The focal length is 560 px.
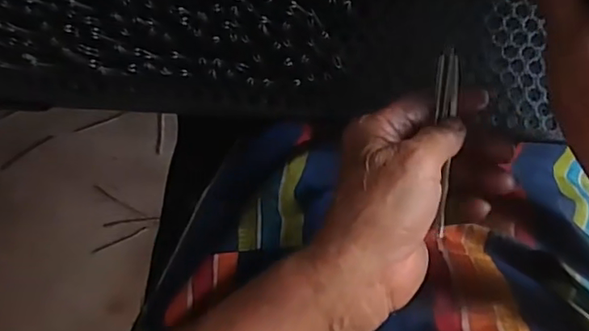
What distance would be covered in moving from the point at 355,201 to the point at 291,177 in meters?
0.195

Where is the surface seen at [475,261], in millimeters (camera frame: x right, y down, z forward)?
(126, 65, 396)

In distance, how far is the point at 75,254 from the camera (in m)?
0.993

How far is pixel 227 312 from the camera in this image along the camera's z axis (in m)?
0.273

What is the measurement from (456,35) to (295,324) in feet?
0.682

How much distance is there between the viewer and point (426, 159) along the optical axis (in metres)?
0.276

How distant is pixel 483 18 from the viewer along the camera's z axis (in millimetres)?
351

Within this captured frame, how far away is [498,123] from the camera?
351mm

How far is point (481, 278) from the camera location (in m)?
0.373

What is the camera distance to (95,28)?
1.033ft

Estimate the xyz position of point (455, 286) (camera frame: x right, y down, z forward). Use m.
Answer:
(0.101, 0.074, 0.358)

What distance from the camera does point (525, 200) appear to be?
430 millimetres

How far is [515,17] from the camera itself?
34.7 centimetres

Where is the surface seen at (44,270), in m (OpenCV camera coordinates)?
(-0.419, 0.173, 1.000)
